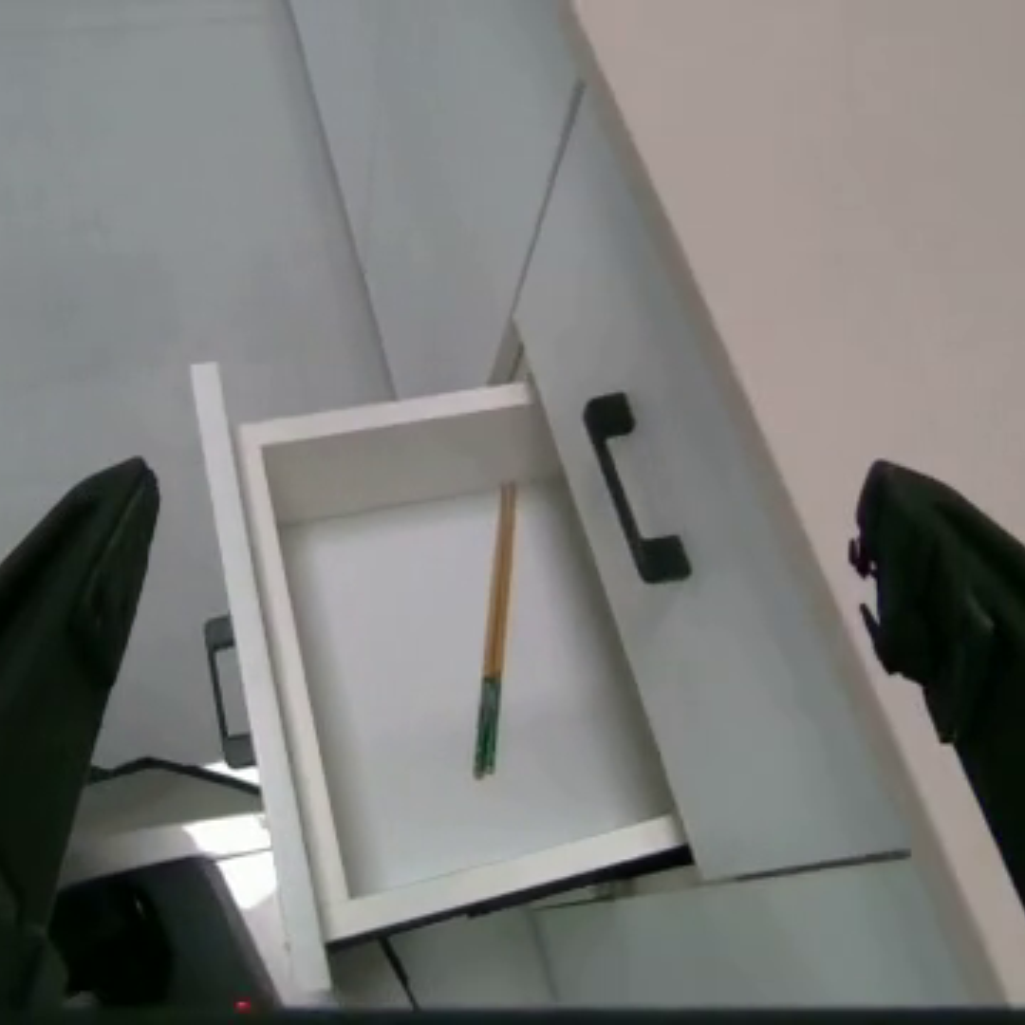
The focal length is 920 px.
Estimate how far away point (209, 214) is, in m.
1.288
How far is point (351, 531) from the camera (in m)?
0.749
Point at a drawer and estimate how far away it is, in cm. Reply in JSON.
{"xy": [351, 488], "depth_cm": 71.3}
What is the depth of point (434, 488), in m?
0.746
